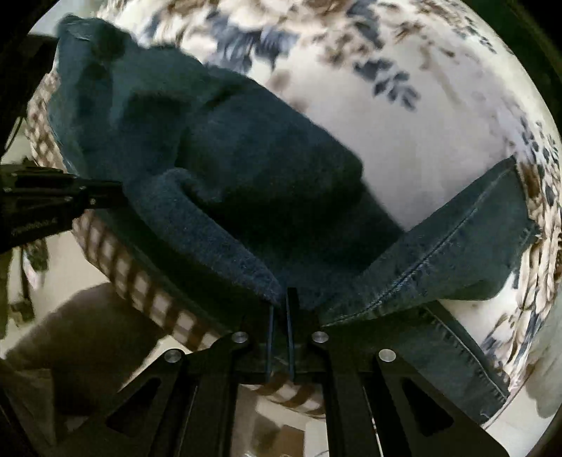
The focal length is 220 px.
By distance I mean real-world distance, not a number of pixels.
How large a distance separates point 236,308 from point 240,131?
101 mm

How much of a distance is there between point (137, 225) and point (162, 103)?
0.285 ft

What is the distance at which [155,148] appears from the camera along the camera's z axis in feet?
0.39

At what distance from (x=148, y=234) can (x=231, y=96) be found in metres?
0.10

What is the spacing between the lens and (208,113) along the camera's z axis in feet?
0.40

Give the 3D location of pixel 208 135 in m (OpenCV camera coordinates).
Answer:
(-0.044, -0.063, 0.119)

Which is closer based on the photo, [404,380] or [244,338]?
[404,380]

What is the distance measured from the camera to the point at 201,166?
0.12 m

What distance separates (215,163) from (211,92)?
0.06 m

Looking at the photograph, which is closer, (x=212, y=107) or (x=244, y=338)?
(x=244, y=338)

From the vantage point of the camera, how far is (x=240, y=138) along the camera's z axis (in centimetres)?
11.8

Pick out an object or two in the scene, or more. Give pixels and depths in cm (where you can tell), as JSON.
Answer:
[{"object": "stitched denim leg", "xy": [466, 242]}, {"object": "jeans", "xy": [267, 169], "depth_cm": 11.6}, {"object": "floral bedspread", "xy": [404, 116]}]

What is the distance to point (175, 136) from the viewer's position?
0.12 metres

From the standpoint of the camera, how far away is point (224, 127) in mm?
120

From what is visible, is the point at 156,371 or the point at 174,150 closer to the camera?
the point at 156,371

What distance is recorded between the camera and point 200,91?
11.9cm

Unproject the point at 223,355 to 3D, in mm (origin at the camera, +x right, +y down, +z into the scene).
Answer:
(-18, 37, 59)

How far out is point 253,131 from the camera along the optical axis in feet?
0.39
